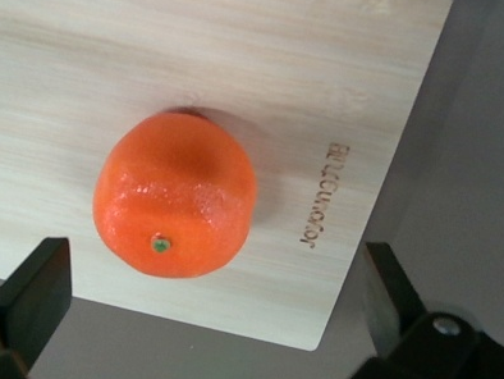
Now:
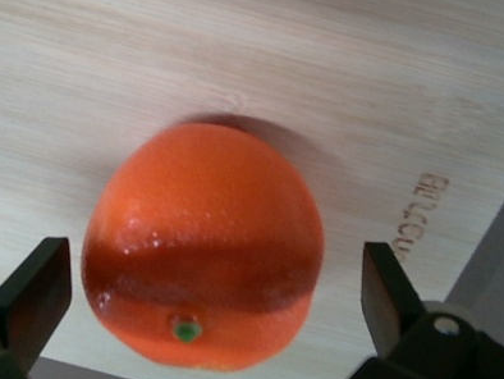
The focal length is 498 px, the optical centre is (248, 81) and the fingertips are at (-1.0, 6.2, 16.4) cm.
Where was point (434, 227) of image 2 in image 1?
[344, 182]
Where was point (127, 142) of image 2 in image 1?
[122, 129]
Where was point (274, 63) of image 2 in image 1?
[218, 69]
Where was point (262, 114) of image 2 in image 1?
[214, 105]
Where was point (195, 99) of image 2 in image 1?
[167, 96]
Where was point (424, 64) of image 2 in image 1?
[319, 66]
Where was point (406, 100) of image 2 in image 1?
[311, 91]
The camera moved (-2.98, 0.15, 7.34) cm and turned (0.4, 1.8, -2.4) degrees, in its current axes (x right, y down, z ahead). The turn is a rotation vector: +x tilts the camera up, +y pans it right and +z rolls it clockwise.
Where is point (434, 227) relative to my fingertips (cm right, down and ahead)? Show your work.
In image 1: (344, 182)
Lens distortion: small
Corrected for the turn = (344, 182) rotated by (-0.4, -1.8, 2.4) degrees = (324, 189)
Parallax in x = 324 - 434 = -110 px
Pixels from centre = 324 - 248 = 76 px
Depth = (focal length * move right - pixels from centre * move ahead) / parallax = (498 * (-2.98) - 76 * 7.34) / (-110) = (-1484.04 - 557.84) / (-110) = -2041.88 / (-110) = 18.6 cm
Right of the camera = (x - centre x) * depth / focal length = (434 - 248) * 18.6 / 498 = 6.9 cm
Down from the camera = (y - centre y) * depth / focal length = (227 - 81) * 18.6 / 498 = 5.5 cm
Offset = (right, down, depth) - fingertips = (6.9, 5.5, 18.6) - (-1.0, 6.2, 16.4) = (7.9, -0.7, 2.2) cm
Between the fingers? no
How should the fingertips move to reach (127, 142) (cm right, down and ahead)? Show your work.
In image 1: (122, 129)
Lens distortion: small
Corrected for the turn = (122, 129) rotated by (-0.4, -1.8, 2.4) degrees = (103, 127)
Parallax in x = 103 - 127 = -24 px
Pixels from centre = 103 - 248 = -145 px
Depth = (focal length * move right - pixels from centre * move ahead) / parallax = (498 * (-2.98) - (-145) * 7.34) / (-24) = (-1484.04 - (-1064.3)) / (-24) = -419.74 / (-24) = 17.5 cm
Right of the camera = (x - centre x) * depth / focal length = (127 - 248) * 17.5 / 498 = -4.3 cm
Down from the camera = (y - centre y) * depth / focal length = (142 - 81) * 17.5 / 498 = 2.1 cm
Offset = (right, down, depth) - fingertips = (-4.3, 2.1, 17.5) - (-1.0, 6.2, 16.4) = (-3.3, -4.1, 1.1) cm
Between the fingers? no
